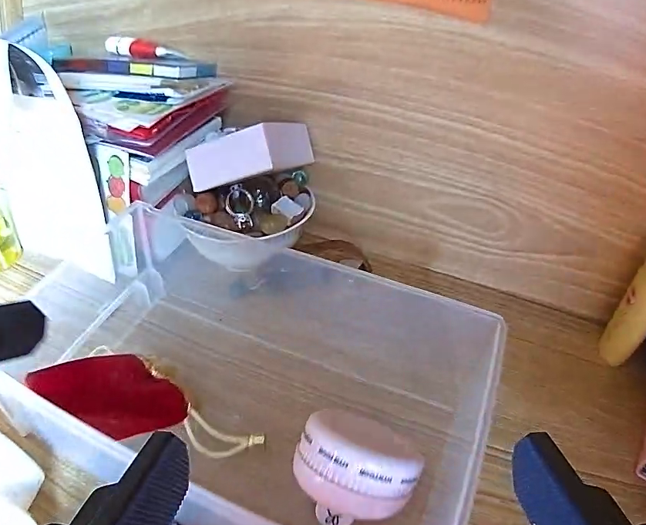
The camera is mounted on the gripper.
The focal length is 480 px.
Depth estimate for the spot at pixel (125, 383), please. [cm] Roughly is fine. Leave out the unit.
24

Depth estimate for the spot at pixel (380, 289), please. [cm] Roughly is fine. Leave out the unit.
27

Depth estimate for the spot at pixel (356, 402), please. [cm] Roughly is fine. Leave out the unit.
29

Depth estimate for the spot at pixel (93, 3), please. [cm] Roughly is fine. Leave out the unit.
37

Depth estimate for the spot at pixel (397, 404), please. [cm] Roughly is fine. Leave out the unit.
29

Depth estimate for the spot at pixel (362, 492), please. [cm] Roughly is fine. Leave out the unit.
19

